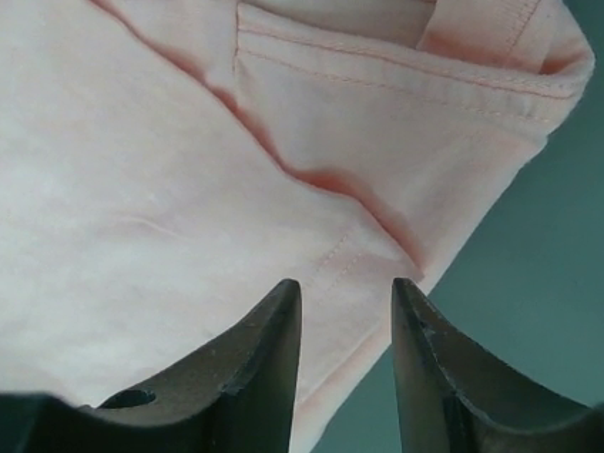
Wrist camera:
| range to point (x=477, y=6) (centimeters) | 12 |
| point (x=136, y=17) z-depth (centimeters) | 16 |
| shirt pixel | (x=117, y=151) |
